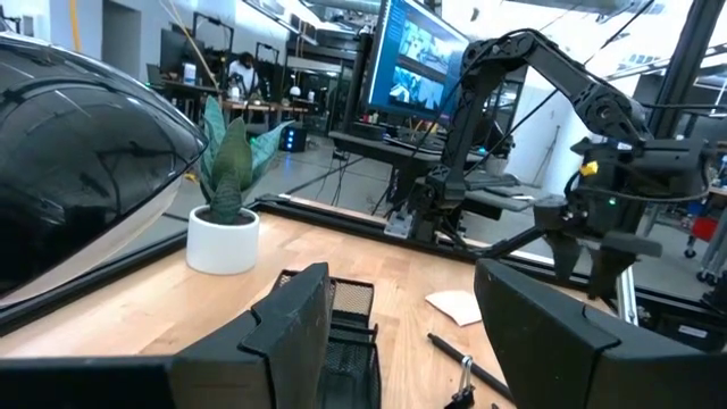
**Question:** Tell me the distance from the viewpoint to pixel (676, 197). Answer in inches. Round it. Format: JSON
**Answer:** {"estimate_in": 17}

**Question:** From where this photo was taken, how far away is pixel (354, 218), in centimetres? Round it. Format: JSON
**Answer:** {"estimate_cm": 84}

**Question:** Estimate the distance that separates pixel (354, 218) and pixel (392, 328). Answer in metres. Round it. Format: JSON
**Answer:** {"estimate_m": 0.40}

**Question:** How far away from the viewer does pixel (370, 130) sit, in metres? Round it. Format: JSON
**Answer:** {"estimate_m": 1.44}

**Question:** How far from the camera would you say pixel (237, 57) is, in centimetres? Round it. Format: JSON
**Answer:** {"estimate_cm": 464}

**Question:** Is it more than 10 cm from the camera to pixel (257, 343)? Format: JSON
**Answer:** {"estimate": false}

